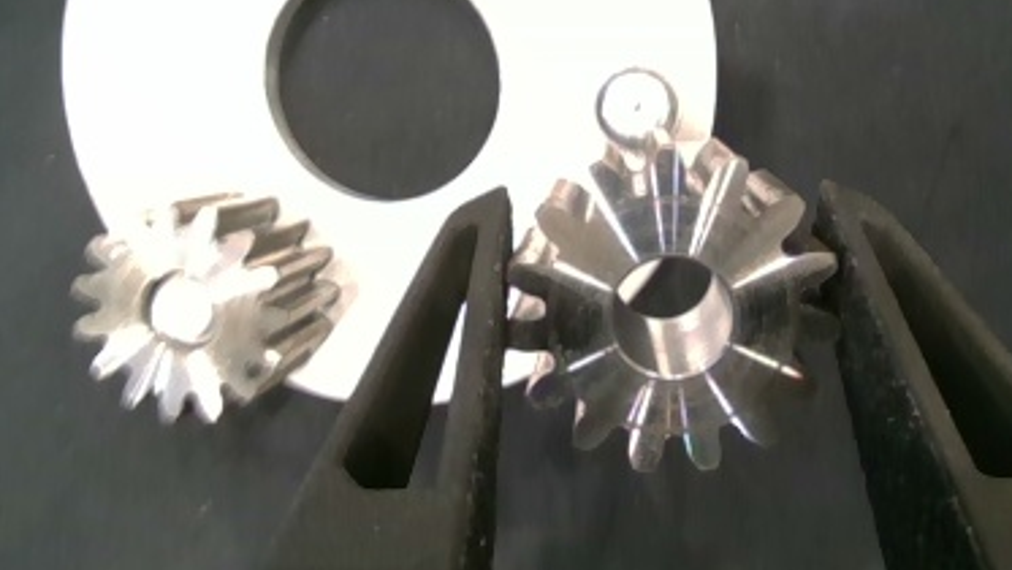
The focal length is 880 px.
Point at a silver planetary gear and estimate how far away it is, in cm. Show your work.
Pixel: (698, 256)
Edge pixels: (589, 445), (745, 160)
Span in the image = √((745 - 589)² + (445 - 160)²) = 325 px
Actual span ≈ 4.1 cm
Distance = focal length · actual span / span in the image = 880 · 4.1 / 325 = 11.1 cm
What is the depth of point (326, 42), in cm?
18.7
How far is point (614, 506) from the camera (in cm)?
19.9
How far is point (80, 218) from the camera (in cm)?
19.7
